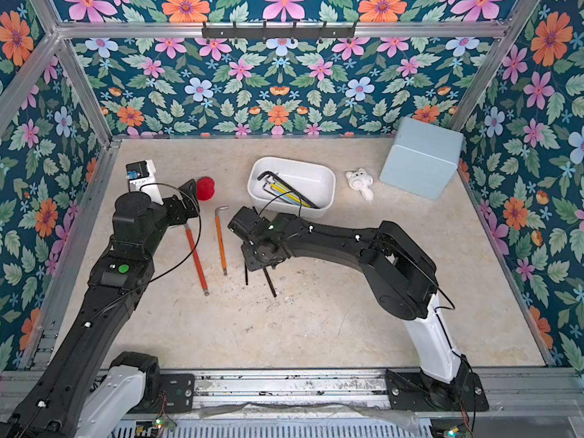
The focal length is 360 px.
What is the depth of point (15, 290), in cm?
83.8
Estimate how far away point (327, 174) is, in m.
1.059
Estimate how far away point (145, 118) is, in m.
1.204
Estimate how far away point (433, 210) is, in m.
1.054
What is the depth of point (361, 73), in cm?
107.9
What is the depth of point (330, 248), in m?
0.595
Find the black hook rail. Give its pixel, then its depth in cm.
(233, 32), 93.9 cm
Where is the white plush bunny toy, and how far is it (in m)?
(359, 181), 1.063 m
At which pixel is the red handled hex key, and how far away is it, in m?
(195, 253), 0.954 m
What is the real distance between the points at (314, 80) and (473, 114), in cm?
52.4
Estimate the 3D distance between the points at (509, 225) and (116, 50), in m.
1.196
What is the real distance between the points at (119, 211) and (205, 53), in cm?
61.1
